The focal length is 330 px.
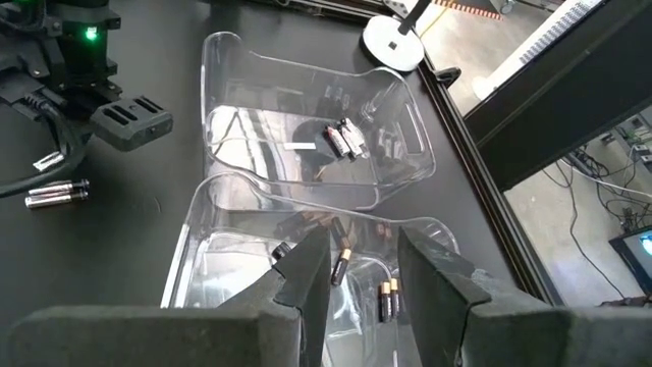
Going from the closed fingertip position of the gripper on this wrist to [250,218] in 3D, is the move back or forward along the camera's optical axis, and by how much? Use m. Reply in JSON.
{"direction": "forward", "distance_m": 0.228}

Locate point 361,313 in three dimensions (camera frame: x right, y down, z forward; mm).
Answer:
(33, 141, 361)

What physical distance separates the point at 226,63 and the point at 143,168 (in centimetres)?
16.0

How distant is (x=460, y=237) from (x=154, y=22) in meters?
0.543

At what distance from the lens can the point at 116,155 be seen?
35.3 cm

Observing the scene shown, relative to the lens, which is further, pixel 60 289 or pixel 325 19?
pixel 325 19

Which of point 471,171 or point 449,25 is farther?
point 449,25

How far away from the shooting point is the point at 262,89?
434 mm

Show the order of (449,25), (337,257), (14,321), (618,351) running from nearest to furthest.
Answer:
1. (618,351)
2. (14,321)
3. (337,257)
4. (449,25)

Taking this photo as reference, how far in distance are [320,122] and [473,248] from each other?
0.293 meters

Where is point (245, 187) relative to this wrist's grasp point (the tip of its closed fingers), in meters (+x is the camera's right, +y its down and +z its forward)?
(-0.090, -0.017, 0.190)

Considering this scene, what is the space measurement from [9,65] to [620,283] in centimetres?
245.9

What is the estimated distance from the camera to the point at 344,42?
61.2cm

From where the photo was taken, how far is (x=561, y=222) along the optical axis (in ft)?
6.053

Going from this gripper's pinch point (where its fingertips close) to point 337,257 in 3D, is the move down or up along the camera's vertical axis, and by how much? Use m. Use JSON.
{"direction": "down", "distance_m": 0.063}

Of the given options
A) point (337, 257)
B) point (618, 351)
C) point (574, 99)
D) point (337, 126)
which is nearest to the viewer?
point (618, 351)

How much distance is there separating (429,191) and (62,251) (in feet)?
1.486

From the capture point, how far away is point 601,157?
2.384 metres

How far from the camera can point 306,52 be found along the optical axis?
21.90 inches

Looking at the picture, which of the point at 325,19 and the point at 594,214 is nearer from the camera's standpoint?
the point at 325,19

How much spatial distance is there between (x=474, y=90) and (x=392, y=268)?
2248 millimetres

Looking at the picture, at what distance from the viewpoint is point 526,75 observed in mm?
1370

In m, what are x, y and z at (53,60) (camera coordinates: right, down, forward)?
(-0.203, -0.091, 0.236)

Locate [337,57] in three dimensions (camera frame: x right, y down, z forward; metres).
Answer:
(0.011, -0.229, 0.582)

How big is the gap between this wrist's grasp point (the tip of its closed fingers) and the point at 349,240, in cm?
26.9

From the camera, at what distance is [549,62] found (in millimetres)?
1242

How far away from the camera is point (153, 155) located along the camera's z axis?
14.52 inches
